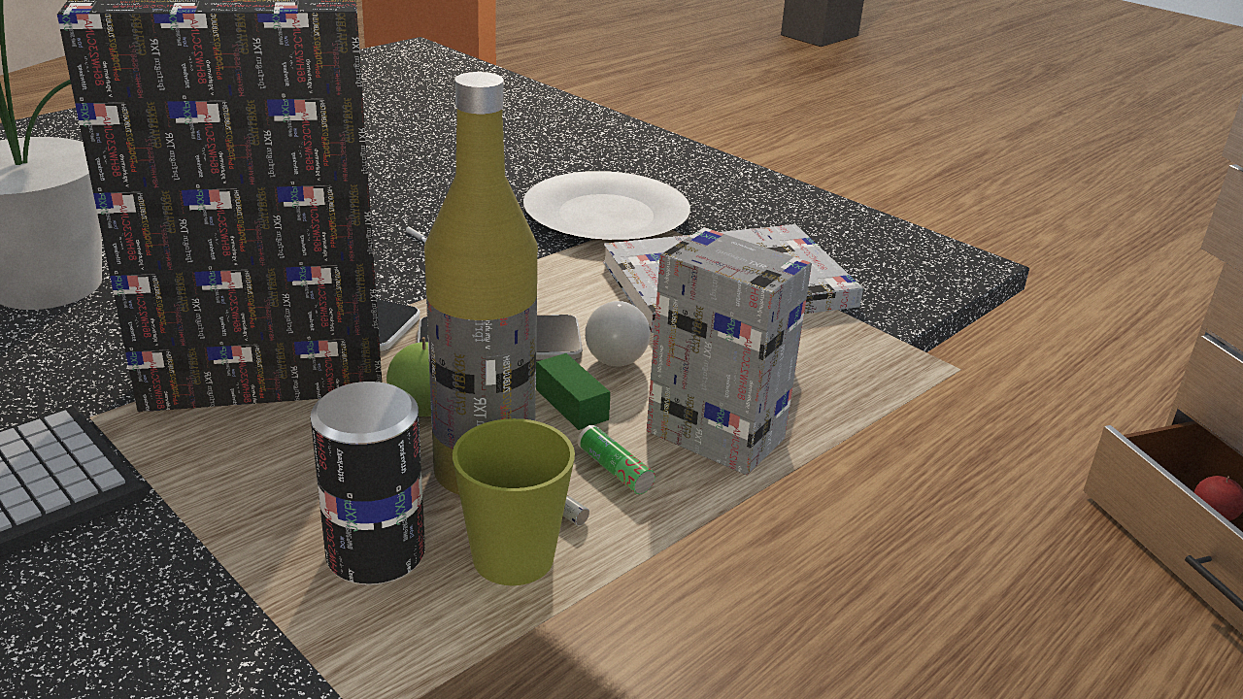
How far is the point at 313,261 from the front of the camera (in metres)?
0.866

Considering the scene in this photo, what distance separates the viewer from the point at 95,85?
0.767 m

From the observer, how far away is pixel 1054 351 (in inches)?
89.26

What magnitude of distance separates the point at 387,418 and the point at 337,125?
24.1 centimetres

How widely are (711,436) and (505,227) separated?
0.247m

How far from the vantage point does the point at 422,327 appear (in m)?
1.021

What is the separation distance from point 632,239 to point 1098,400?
1.276 metres

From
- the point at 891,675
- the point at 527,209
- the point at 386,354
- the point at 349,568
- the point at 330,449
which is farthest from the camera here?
the point at 891,675

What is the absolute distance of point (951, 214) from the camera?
9.282ft

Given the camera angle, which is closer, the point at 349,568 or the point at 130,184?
the point at 349,568

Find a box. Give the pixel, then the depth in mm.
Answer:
(725, 347), 832 mm

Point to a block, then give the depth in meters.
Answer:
[573, 391], 0.908 meters

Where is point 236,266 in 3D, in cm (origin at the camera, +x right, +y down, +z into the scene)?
(-28.9, -6.2, 85.5)

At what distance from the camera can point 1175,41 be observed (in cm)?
436.0

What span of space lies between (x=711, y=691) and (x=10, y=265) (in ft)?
3.133

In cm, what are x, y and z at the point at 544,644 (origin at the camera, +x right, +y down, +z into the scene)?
(-10.3, 39.5, 152.4)

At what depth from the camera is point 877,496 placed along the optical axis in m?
1.836

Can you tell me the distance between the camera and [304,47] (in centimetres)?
78.3

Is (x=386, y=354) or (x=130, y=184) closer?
(x=130, y=184)
